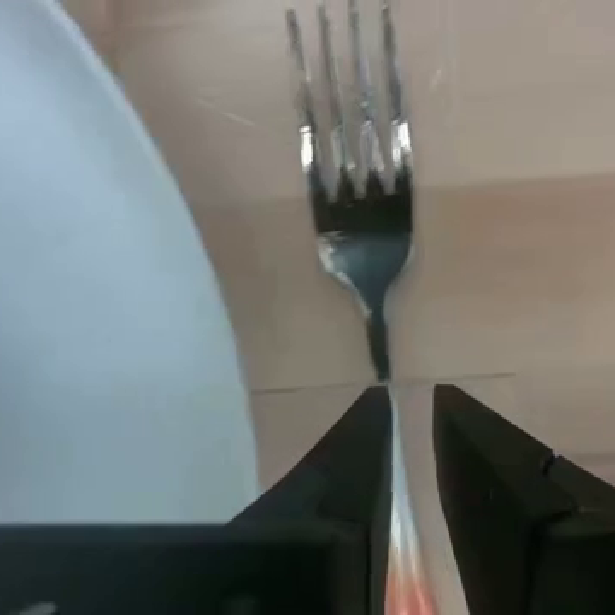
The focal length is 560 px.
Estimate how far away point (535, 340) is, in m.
0.128
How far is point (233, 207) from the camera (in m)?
0.119
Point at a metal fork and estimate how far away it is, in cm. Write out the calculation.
Location: (359, 195)
Edges: (310, 195), (411, 185)
Apparent size = sqrt((411 - 310)^2 + (195 - 185)^2) = 101 px
True size ≈ 2.1 cm
Distance = focal length * true size / apparent size = 560 * 2.1 / 101 = 11.6 cm
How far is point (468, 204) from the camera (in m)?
0.119
